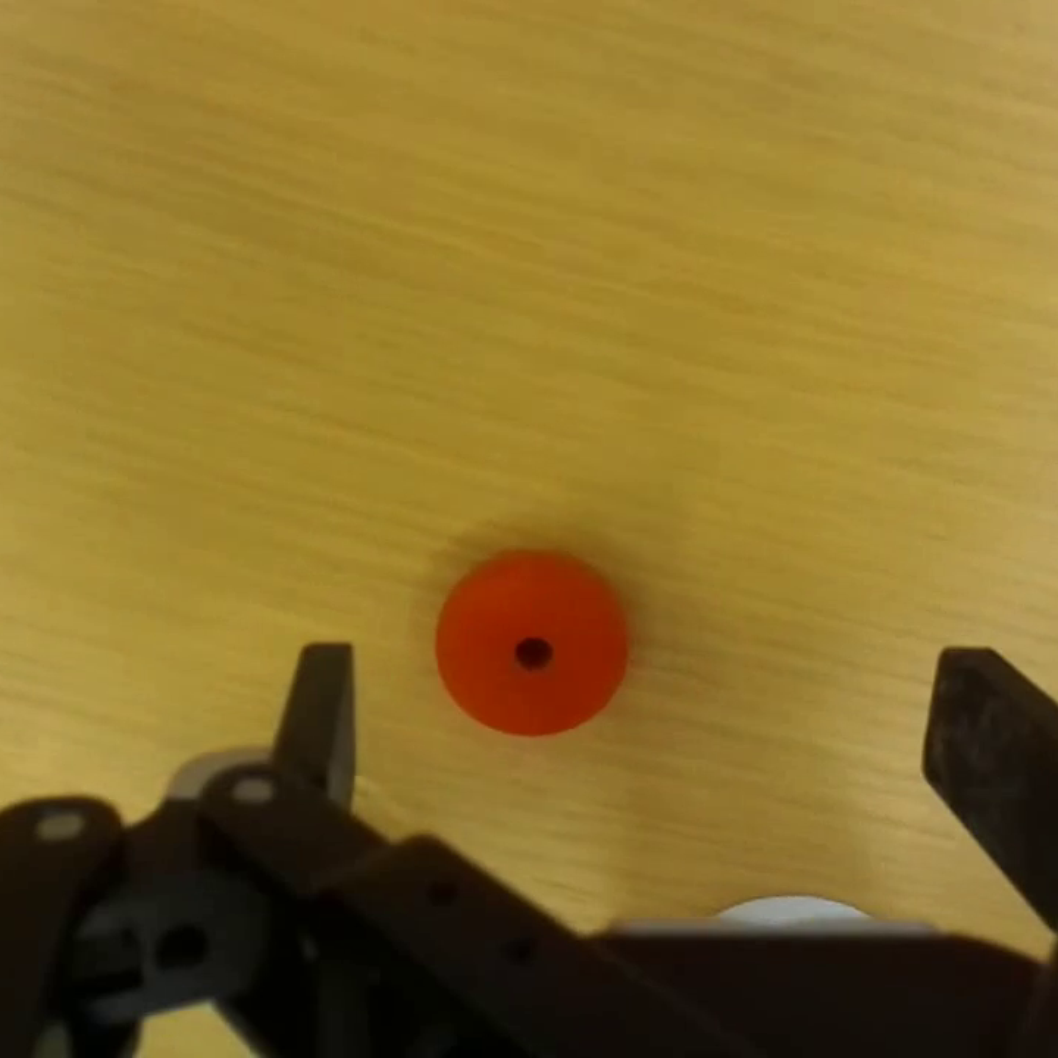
The orange block: how wide? In meters, please. Format: JSON
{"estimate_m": 0.038}
